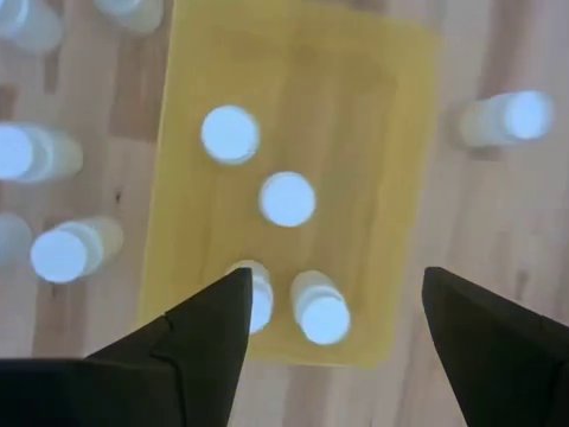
### Looking from the camera, where would a wedge on the bottle at (25, 153) stop it from drifting sideways into the round white cap at (286, 197), right or left?
right

### Which way, left or right, should the view swing so the shot moves off the round white cap at (286, 197) and onto the bottle at (25, 153)?
left

